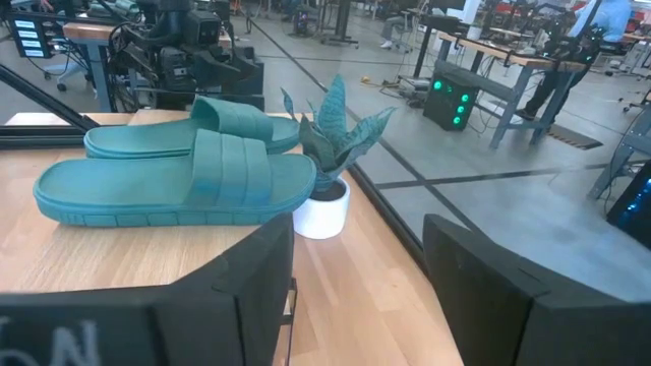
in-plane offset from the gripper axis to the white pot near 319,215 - left: 0.7 in, down: 6.8 in
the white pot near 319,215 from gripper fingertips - 15.9 in
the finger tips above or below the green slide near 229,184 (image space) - below
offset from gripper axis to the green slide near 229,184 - left: 3.9 in, down: 2.1 in
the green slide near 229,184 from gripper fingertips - 8.5 in
